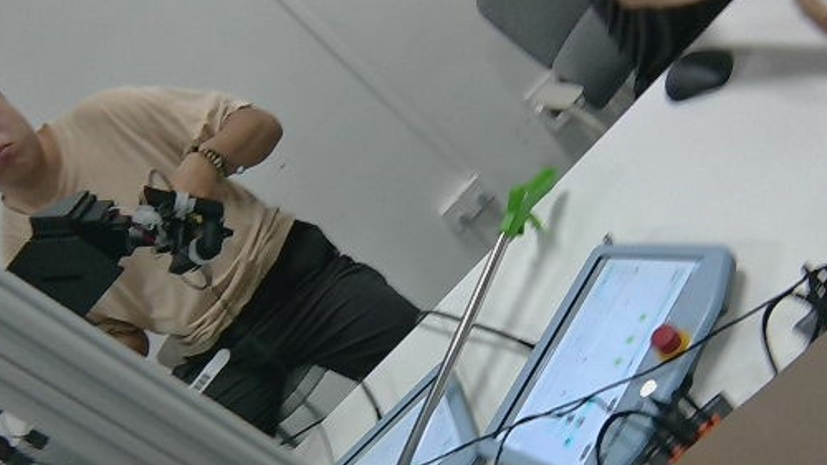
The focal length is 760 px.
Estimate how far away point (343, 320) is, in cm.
157.7
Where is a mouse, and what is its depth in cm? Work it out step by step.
Position in the image: (698, 71)
Opposite edges: (665, 83), (734, 60)
Apparent size = √((734 − 665)² + (83 − 60)²) = 73 px
Physical size ≈ 9.5 cm
Depth = focal length × physical size ÷ apparent size = 760 × 9.5 ÷ 73 = 98.9 cm
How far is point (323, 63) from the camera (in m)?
2.221
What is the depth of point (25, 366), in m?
0.426
